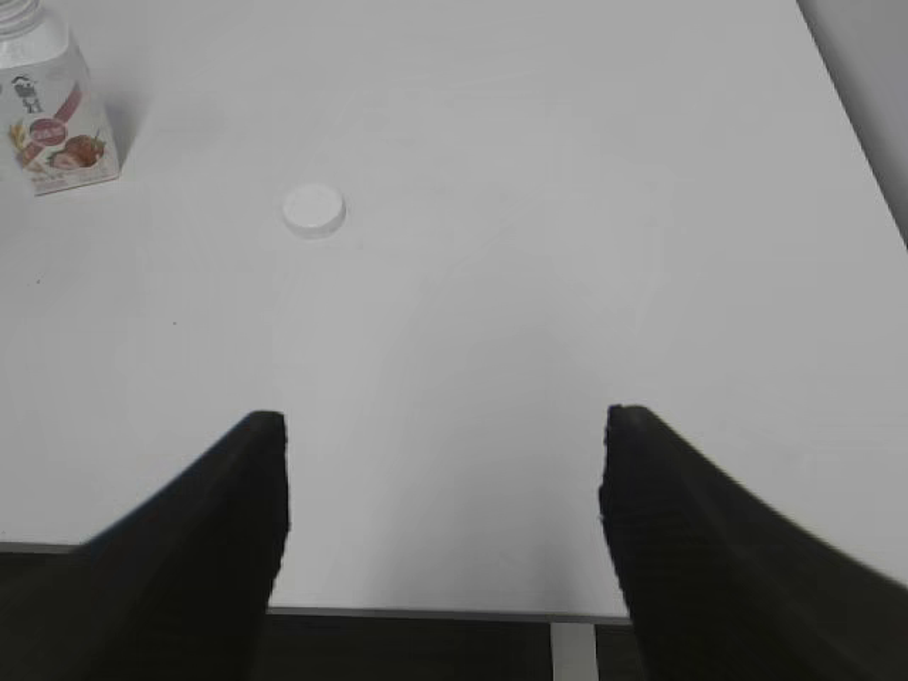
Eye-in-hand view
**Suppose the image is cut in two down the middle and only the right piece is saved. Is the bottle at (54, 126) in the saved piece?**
no

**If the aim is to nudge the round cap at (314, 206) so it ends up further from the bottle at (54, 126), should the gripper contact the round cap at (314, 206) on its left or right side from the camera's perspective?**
left

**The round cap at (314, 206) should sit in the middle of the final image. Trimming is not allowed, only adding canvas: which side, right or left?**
left

